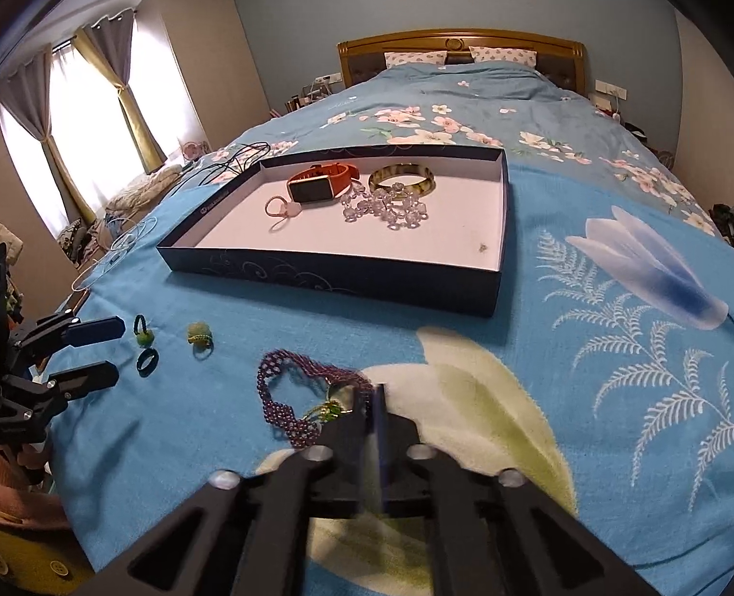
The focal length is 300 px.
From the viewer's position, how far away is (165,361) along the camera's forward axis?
0.172 m

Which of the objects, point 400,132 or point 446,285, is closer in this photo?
point 446,285

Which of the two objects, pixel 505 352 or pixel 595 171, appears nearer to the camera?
pixel 505 352

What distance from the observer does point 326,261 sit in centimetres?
16.1

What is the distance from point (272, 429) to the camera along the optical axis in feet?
0.416

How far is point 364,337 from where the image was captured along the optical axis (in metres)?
0.154

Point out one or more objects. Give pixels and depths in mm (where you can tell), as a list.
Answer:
- purple bead bracelet (287, 399)
- dark blue tray (335, 279): 170 mm

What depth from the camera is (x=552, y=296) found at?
148mm

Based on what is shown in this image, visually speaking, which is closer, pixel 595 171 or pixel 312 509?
pixel 312 509

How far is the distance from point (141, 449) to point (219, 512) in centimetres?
13.7

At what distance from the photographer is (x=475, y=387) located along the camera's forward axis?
0.122m

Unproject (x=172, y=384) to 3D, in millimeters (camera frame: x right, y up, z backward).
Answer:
(-127, -53, -156)

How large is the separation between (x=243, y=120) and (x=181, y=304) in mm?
2805

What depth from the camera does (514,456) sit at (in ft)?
0.313

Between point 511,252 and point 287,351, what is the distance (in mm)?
153

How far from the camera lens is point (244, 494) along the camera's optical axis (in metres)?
0.061

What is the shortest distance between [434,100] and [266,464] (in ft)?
3.465

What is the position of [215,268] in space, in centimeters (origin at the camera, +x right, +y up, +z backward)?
(-12.2, 2.6, -21.6)
